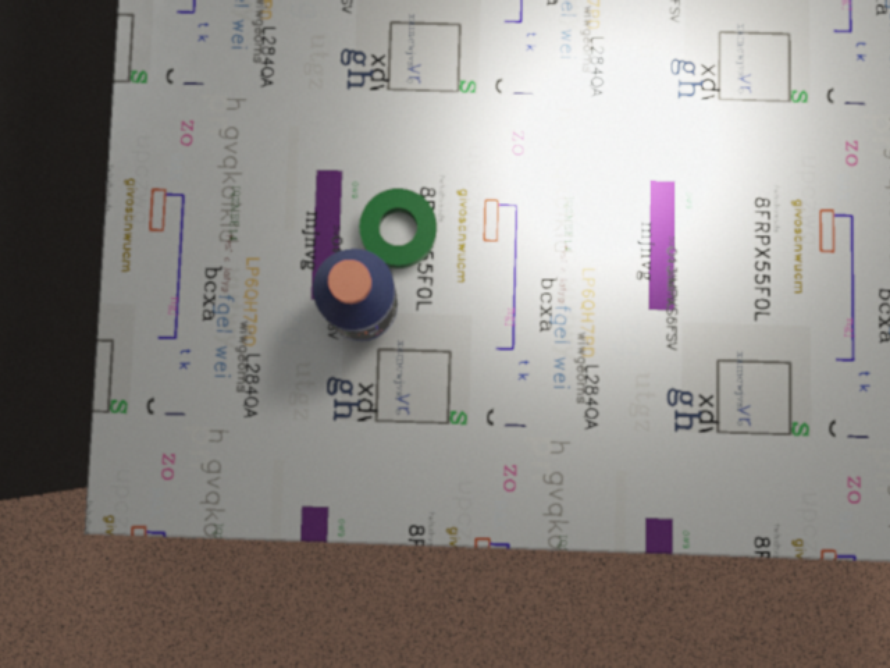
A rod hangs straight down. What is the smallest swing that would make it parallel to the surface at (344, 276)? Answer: 90°.
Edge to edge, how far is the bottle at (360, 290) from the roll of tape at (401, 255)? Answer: 0.8 centimeters.
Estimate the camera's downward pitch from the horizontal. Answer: 84°.
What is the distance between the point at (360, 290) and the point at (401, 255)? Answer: 13.1 centimeters.
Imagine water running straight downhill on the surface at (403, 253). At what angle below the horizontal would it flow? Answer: 0°.
